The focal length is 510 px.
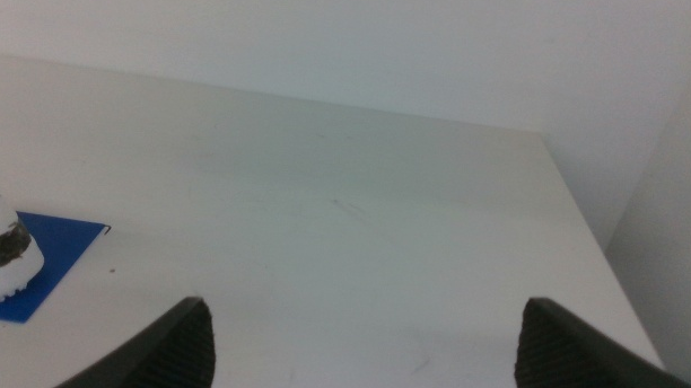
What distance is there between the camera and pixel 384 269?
1.250 ft

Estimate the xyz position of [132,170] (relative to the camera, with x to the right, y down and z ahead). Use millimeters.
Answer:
(-194, -21, 463)

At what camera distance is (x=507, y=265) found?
40.2 cm

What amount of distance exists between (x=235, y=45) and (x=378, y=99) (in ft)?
0.60

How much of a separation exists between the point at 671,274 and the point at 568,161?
172 mm

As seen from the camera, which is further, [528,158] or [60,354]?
[528,158]

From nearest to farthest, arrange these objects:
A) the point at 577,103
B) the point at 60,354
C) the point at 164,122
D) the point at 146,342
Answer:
the point at 146,342, the point at 60,354, the point at 164,122, the point at 577,103

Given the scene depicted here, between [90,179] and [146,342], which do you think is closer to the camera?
[146,342]

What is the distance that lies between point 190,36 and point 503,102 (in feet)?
1.25

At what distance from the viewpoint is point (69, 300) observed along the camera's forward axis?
32.2 centimetres

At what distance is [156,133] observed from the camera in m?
0.53

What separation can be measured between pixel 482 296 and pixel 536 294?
0.04 meters

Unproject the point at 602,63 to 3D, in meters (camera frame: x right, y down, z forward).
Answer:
(0.292, -0.148, 0.591)

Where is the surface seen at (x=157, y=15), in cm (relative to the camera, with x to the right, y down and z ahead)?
(-22.0, -20.9, 59.6)

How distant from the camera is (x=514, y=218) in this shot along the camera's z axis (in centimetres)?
46.3

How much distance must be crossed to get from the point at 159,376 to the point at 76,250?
31.5 centimetres

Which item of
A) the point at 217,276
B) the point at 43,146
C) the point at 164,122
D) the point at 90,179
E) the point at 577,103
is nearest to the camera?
the point at 217,276

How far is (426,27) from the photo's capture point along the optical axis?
1.909 feet

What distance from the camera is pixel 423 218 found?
1.464 ft

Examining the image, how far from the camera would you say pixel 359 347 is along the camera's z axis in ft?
1.03

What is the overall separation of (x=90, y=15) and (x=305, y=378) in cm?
52.5

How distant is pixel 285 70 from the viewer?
0.62 meters

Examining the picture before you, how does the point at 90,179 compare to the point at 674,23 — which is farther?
the point at 674,23
